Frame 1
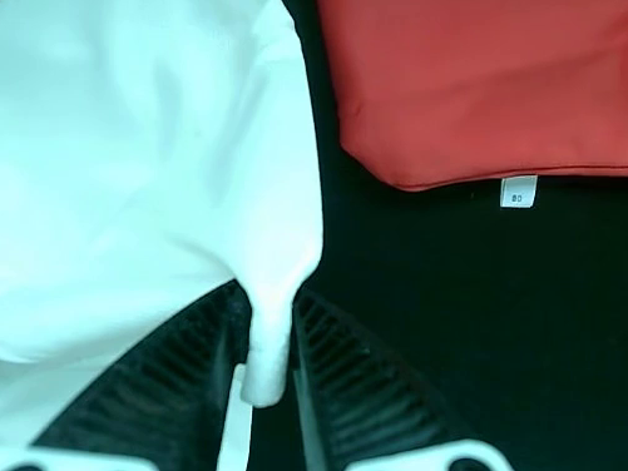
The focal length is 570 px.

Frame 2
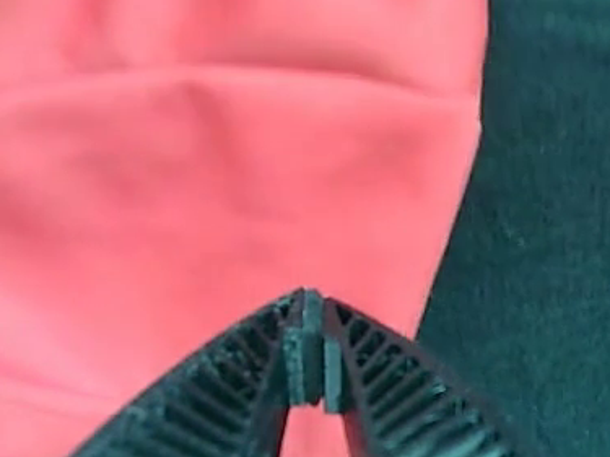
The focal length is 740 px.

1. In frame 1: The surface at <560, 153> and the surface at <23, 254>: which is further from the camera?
the surface at <560, 153>
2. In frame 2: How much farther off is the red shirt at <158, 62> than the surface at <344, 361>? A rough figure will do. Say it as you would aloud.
four centimetres
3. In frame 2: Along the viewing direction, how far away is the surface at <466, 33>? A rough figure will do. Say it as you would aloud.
sixteen centimetres
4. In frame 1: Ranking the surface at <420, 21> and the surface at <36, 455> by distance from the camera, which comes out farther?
the surface at <420, 21>
